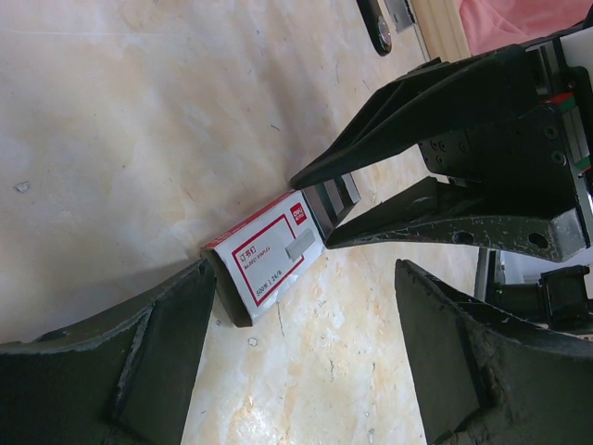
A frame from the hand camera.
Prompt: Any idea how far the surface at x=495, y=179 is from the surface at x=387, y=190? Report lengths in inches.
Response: I get 6.0 inches.

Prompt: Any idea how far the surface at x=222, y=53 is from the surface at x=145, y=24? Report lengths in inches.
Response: I get 1.7 inches.

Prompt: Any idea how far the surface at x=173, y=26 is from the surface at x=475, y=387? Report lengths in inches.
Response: I get 6.9 inches.

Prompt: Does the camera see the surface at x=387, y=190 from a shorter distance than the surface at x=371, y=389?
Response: No.

